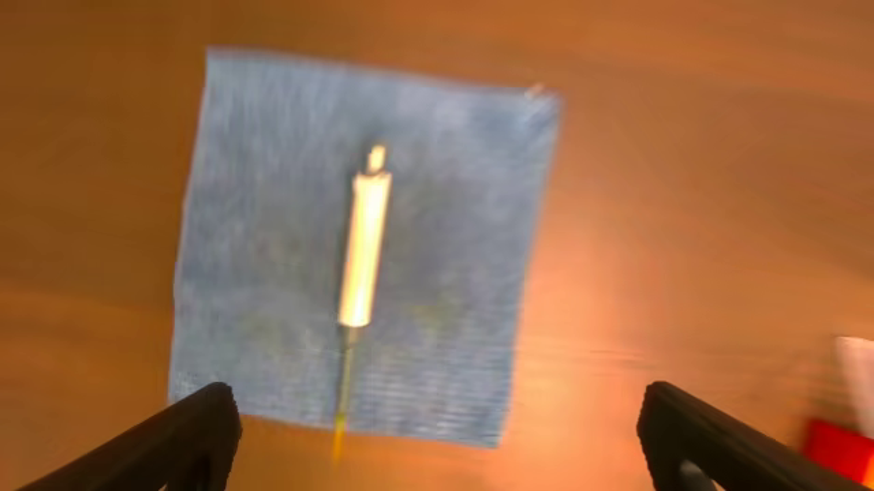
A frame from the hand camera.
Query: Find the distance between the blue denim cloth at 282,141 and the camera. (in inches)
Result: 14.7
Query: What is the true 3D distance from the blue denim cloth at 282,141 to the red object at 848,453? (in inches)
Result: 21.0
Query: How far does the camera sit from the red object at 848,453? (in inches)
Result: 14.2
